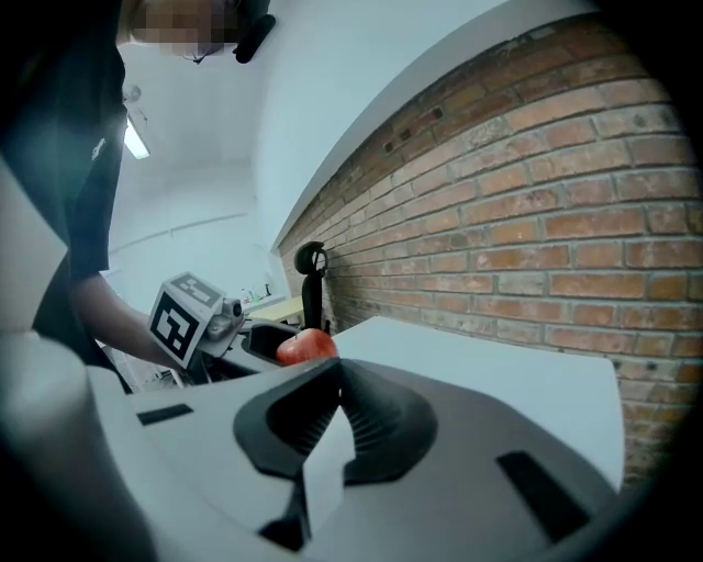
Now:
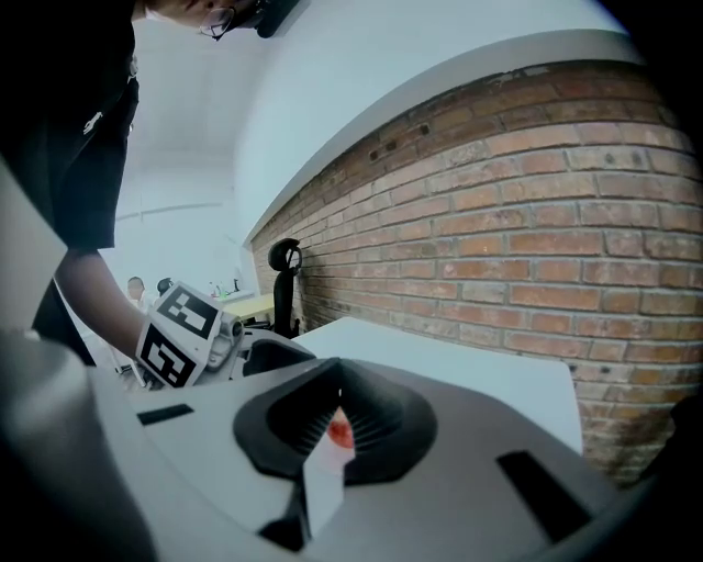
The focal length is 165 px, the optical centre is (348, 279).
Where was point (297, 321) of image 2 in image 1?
[327, 321]
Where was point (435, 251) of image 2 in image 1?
[466, 242]
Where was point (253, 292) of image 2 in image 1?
[284, 296]
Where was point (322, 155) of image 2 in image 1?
[336, 154]
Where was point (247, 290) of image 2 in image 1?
[278, 294]
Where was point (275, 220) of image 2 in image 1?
[298, 224]
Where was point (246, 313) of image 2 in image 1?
[277, 316]
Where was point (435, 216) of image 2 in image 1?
[462, 204]
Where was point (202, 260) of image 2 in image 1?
[233, 269]
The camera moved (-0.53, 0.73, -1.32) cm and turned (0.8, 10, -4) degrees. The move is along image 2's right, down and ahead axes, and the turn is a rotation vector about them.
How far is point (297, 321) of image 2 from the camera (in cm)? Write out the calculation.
Match in image 1: (327, 321)
Lens distortion: small
Without the rotation = (327, 321) rotated by (-0.8, -10, 4) degrees = (293, 323)
Shift in x = 293 - 297 = -4 px, too small to triangulate
Depth by eye ≈ 92.1 cm
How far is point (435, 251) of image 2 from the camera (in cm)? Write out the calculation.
Match in image 1: (466, 242)
Lens distortion: too large to triangulate
Depth by eye ≈ 41.5 cm
